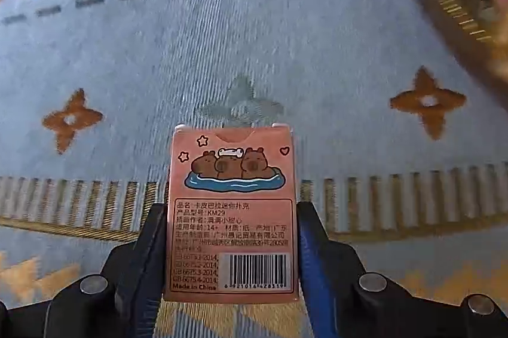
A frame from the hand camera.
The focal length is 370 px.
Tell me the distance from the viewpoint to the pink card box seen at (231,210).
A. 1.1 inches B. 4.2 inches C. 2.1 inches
B
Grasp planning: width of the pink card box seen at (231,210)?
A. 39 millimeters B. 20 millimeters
A
